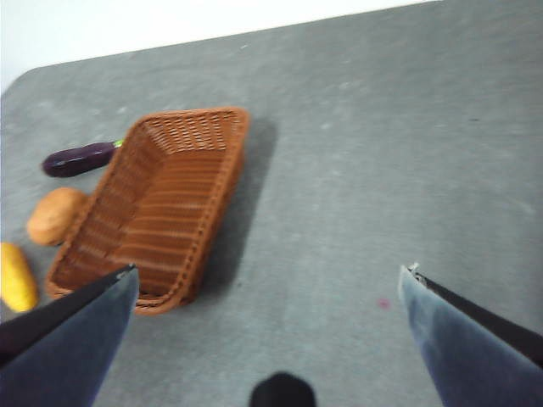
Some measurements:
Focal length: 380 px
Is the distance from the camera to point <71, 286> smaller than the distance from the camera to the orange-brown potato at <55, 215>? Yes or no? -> yes
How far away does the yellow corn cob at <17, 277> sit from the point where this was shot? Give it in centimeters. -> 49.7
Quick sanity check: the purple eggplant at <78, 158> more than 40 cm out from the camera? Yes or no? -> yes
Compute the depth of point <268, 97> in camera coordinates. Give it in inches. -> 24.0
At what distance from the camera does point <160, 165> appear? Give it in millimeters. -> 580
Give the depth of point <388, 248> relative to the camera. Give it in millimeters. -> 400
